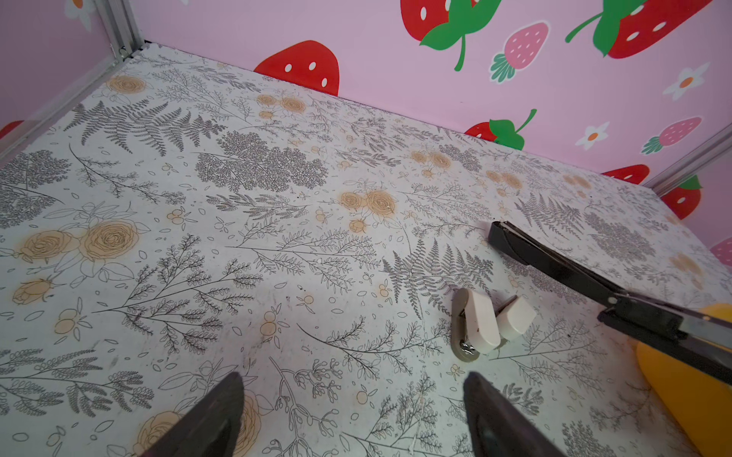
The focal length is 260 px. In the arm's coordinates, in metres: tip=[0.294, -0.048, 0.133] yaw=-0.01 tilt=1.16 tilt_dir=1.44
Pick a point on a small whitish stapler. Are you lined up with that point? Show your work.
Small whitish stapler: at (479, 327)
Spot straight below the gripper: (310, 424)
Offset right in the picture ≈ 0.137 m
Offset up in the picture ≈ 0.064 m
Picture right, in the arm's axes = (cos(yaw), sin(yaw)) = (cos(-0.01), sin(-0.01)) = (1.000, -0.010)
Picture up, in the arm's axes = (-sin(yaw), cos(yaw)) = (0.010, 1.000)
Move = offset right × picture right + offset up × picture up = 0.137 × (1.000, -0.010) + 0.064 × (0.010, 1.000) = (0.138, 0.063) m
Target = tip + move = (0.294, -0.048) + (0.138, 0.063) = (0.432, 0.015) m
Distance to move = √(0.138² + 0.063²) = 0.152 m
Lined up (within 0.02 m)? 0.152 ≥ 0.02, so no
